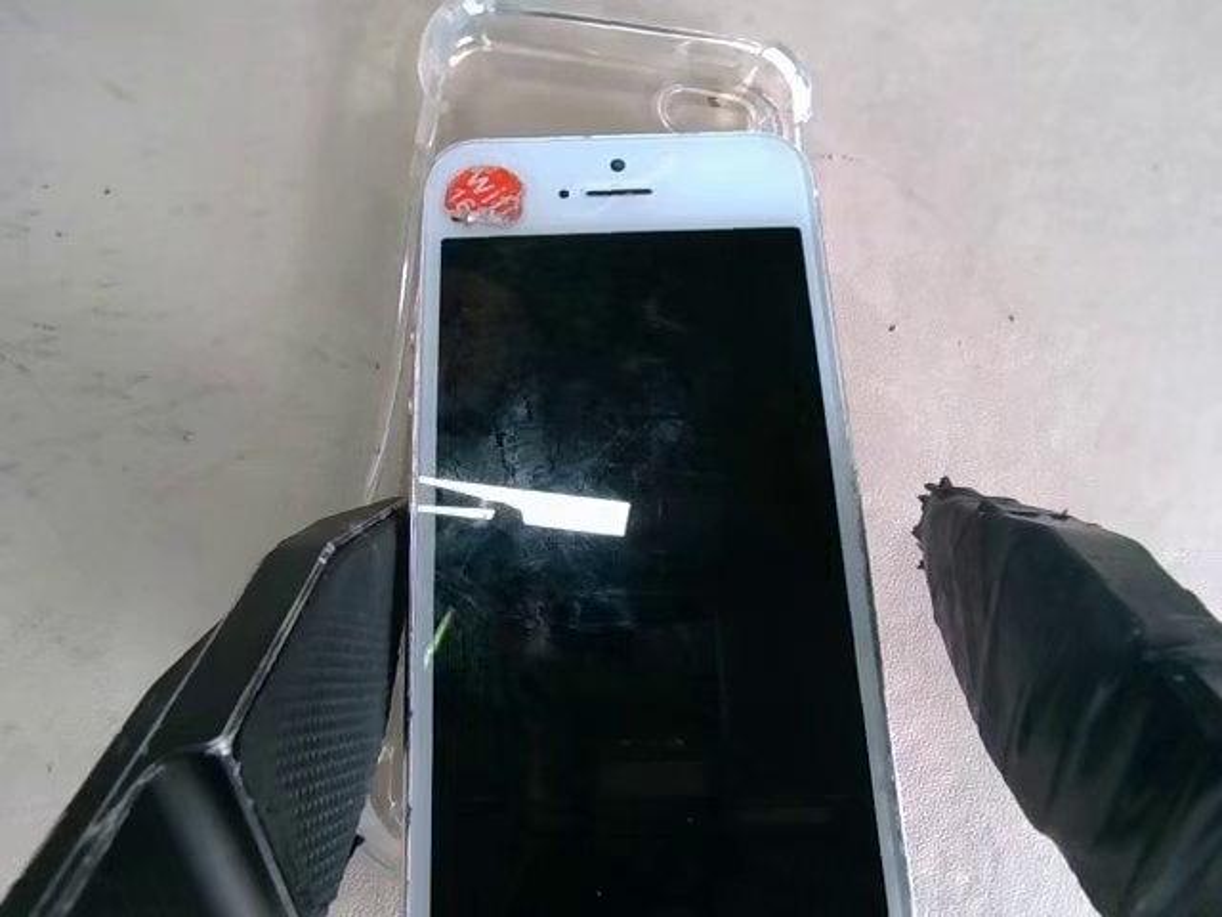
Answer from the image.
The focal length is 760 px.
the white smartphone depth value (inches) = 3
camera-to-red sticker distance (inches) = 4
